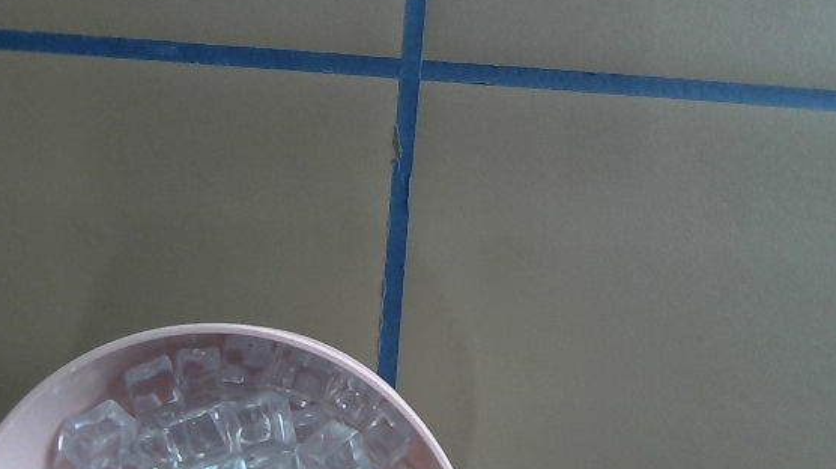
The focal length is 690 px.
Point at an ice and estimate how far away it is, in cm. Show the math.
Pixel: (151, 381)
Endpoints: (145, 363), (159, 410)
Size in pixels = sqrt((159 - 145)**2 + (410 - 363)**2) = 49 px
Physical size ~ 2.2 cm
Distance = focal length * physical size / size in pixels = 690 * 2.2 / 49 = 31.0 cm
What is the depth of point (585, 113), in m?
0.349
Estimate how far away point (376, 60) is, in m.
0.349
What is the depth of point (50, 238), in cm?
35.5
